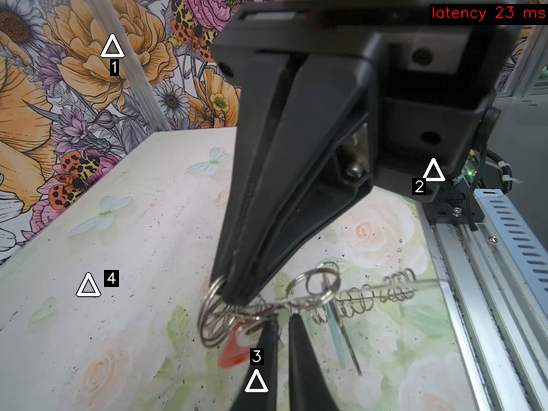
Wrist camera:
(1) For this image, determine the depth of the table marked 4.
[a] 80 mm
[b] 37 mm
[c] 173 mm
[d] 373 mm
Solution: [d]
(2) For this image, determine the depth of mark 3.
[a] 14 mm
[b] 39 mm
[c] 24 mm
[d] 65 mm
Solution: [d]
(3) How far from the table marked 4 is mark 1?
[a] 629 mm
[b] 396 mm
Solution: [a]
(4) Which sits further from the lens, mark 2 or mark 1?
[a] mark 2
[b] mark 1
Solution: [b]
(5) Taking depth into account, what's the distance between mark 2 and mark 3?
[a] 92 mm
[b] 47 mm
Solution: [a]
